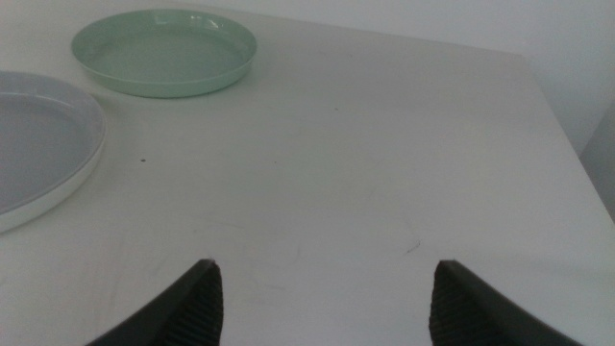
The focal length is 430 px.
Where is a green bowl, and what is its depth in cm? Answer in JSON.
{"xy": [164, 50], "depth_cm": 47.9}
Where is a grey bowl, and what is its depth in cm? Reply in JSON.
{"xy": [39, 144], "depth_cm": 33.3}
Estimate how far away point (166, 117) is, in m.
0.383
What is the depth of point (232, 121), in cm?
39.0
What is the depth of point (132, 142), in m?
0.350
